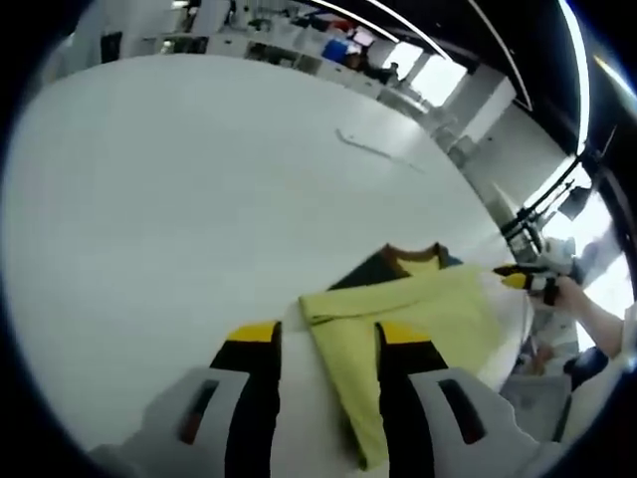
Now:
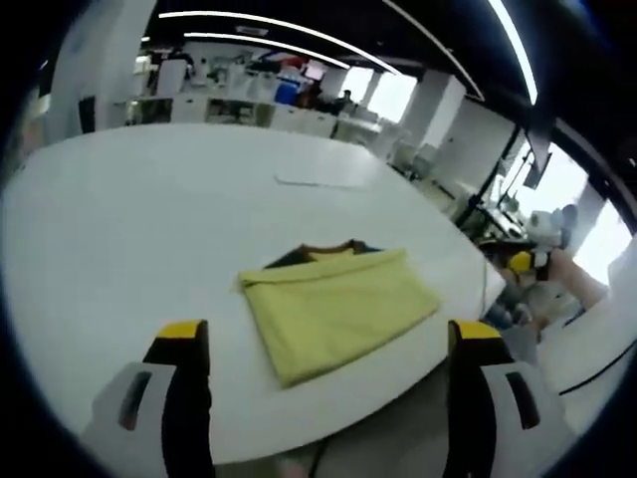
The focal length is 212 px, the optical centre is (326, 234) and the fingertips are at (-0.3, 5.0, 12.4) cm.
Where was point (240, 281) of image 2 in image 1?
[306, 316]
